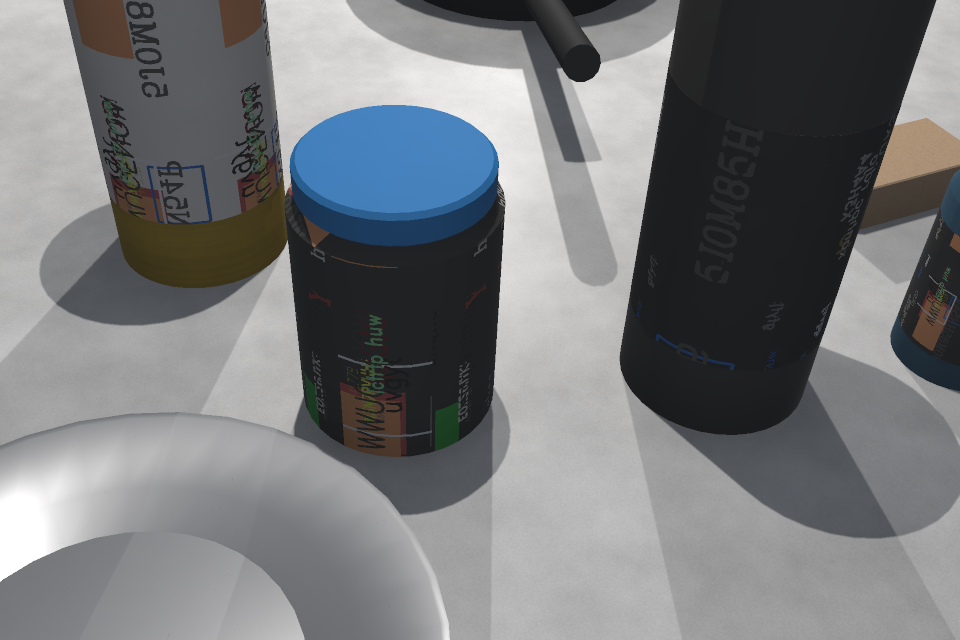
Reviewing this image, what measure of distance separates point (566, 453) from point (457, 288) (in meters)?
0.11

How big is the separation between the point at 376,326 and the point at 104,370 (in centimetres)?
16.3

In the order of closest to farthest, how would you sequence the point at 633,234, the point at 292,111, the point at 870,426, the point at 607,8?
the point at 870,426 < the point at 633,234 < the point at 292,111 < the point at 607,8

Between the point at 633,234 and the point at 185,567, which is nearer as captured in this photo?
the point at 185,567

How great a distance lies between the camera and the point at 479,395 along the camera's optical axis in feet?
1.49

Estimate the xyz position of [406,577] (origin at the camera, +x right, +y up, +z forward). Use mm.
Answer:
(-27, -95, 391)

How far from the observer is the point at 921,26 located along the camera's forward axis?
361mm

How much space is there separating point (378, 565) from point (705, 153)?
0.646 ft

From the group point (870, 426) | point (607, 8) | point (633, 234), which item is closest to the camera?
point (870, 426)

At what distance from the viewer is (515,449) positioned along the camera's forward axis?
46.3cm

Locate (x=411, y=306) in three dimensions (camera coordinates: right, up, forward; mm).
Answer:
(-26, 5, 395)

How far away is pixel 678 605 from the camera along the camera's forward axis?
1.333ft

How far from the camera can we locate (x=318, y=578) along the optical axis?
400 mm

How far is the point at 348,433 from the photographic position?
0.45 meters

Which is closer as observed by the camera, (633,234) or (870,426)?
(870,426)

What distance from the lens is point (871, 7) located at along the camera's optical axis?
0.34 m

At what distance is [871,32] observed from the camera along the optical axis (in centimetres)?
34.8

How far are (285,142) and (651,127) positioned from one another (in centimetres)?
23.0

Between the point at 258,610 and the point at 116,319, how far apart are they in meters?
0.19

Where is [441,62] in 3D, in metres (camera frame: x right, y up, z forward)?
(-0.027, 0.177, 0.728)

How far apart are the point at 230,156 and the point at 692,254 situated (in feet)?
0.73

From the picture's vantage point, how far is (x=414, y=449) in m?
0.45

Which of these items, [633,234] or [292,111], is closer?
[633,234]
